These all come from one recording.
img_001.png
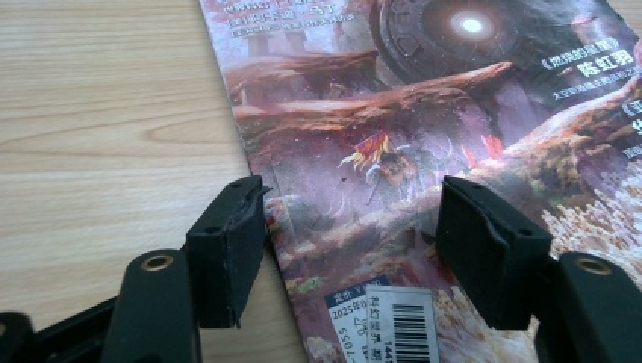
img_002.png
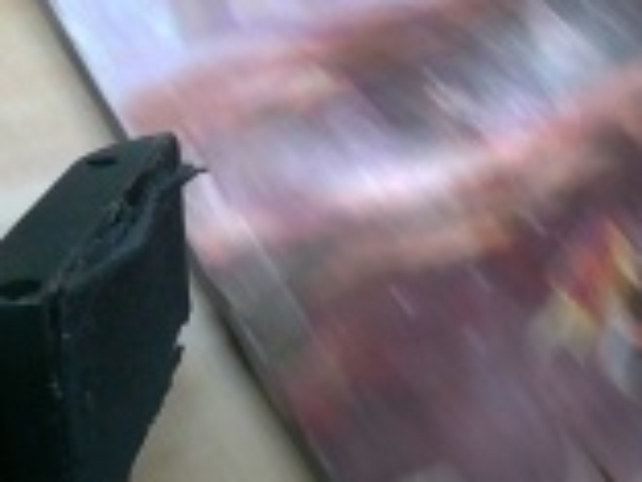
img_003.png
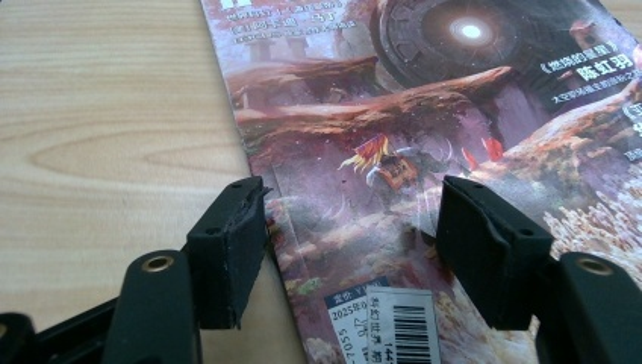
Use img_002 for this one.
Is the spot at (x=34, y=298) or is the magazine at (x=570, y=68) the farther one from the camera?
Of the two, the spot at (x=34, y=298) and the magazine at (x=570, y=68), the farther is the magazine at (x=570, y=68).
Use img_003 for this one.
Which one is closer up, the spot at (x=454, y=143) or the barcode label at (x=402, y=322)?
From the camera's viewpoint, the closer of the spot at (x=454, y=143) and the barcode label at (x=402, y=322) is the barcode label at (x=402, y=322).
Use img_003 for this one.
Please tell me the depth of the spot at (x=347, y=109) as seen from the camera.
The camera's distance to the spot at (x=347, y=109) comes out to 13 centimetres.
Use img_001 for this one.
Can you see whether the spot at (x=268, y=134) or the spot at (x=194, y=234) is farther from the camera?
As for the spot at (x=268, y=134) and the spot at (x=194, y=234), the farther away is the spot at (x=268, y=134).
